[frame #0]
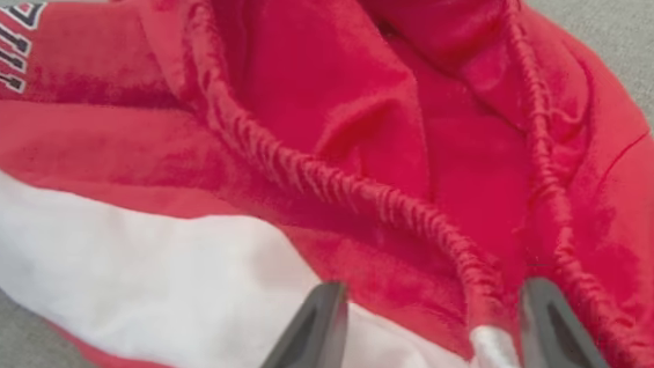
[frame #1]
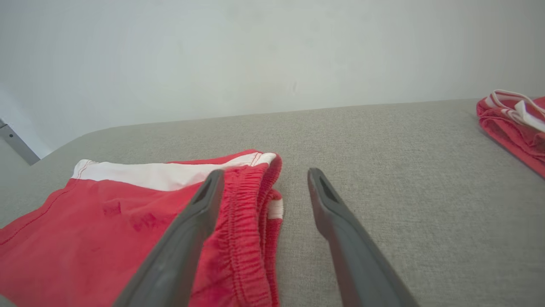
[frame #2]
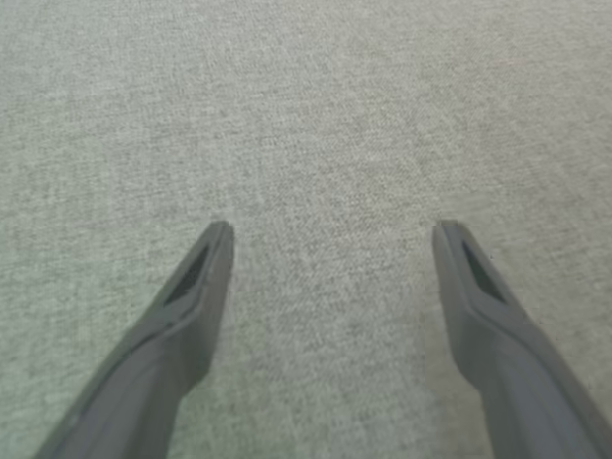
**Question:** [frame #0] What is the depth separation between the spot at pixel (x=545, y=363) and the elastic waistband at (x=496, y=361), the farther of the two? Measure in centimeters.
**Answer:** 2.2 cm

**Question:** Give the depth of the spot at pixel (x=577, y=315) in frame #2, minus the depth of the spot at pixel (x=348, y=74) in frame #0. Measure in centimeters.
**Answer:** -6.1 cm

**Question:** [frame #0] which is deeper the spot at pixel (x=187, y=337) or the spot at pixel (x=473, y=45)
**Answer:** the spot at pixel (x=473, y=45)

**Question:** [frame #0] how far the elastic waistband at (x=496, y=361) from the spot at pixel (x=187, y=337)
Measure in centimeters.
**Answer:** 6.9 cm

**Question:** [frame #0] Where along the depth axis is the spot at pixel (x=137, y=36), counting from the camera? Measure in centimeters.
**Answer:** 20.2 cm

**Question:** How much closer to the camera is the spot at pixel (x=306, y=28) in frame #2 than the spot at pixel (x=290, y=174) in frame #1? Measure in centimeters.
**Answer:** 3.9 cm

